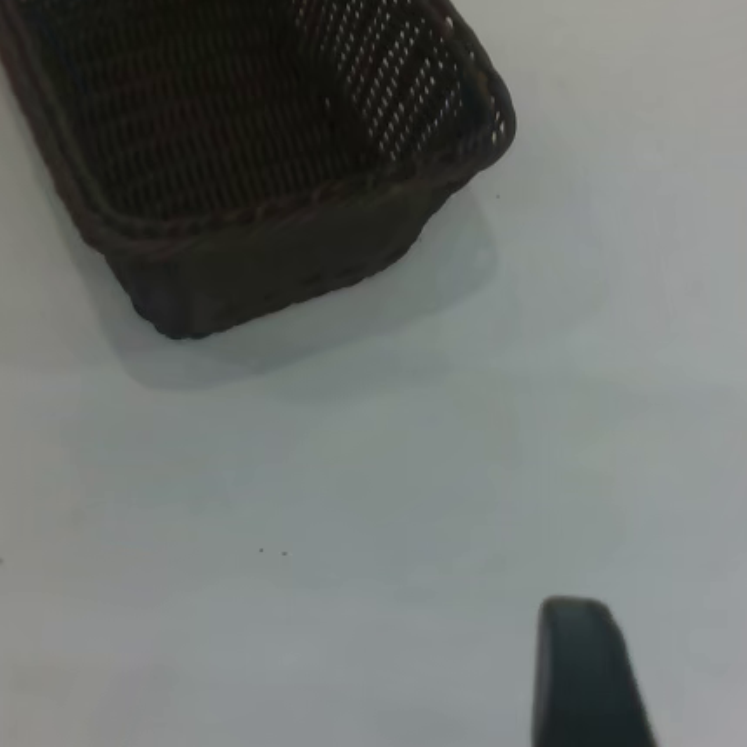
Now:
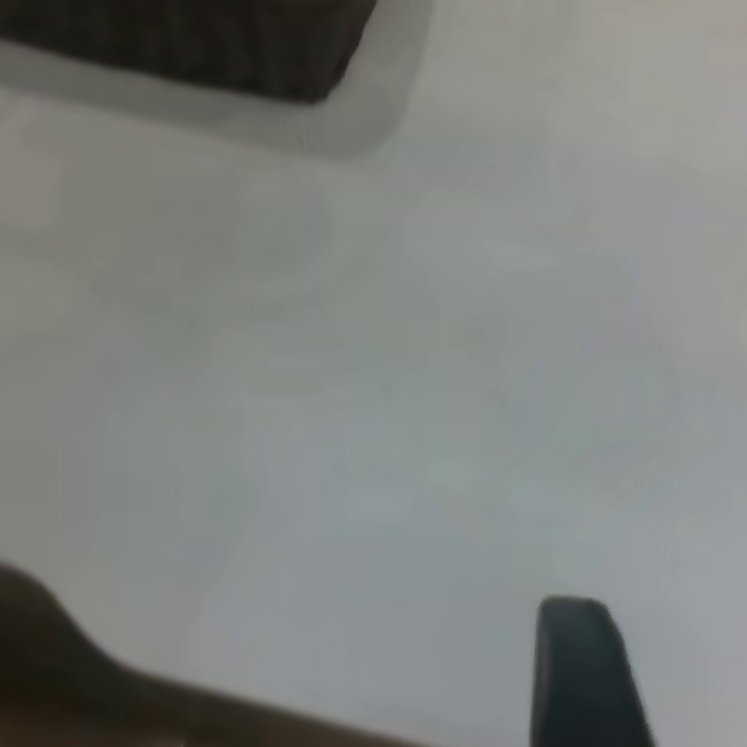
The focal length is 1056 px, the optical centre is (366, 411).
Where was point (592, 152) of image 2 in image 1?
[441, 307]
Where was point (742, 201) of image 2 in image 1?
[580, 334]
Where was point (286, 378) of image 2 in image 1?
[180, 548]
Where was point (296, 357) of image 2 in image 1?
[188, 526]
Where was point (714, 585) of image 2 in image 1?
hidden
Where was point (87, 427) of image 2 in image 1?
out of view
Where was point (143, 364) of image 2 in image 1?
[37, 553]
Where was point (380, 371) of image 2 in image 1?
[271, 529]
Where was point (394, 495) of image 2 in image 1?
[298, 646]
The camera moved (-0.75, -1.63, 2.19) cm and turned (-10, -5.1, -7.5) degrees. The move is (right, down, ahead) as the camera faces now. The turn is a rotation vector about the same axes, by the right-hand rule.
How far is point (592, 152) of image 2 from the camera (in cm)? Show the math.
Same point in image 1: (441, 307)
Lens distortion: small
Corrected for the turn = (441, 307) rotated by (10, 5.1, 7.5) degrees = (566, 132)
Parallax in x = 566 - 592 = -26 px
Pixels from centre = 566 - 366 = 200 px
Depth = (focal length * move right - pixels from centre * move ahead) / parallax = (1056 * (-0.75) - 200 * 2.19) / (-26) = (-792 - 438) / (-26) = -1230 / (-26) = 47.3 cm
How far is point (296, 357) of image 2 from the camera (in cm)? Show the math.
Same point in image 1: (188, 526)
Lens distortion: small
Corrected for the turn = (188, 526) rotated by (10, 5.1, 7.5) degrees = (282, 323)
Parallax in y = 323 - 357 = -34 px
Pixels from centre = 323 - 411 = -88 px
Depth = (focal length * move down - pixels from centre * move ahead) / parallax = (1056 * (-1.63) - (-88) * 2.19) / (-34) = (-1721.28 - (-192.72)) / (-34) = -1528.56 / (-34) = 45.0 cm
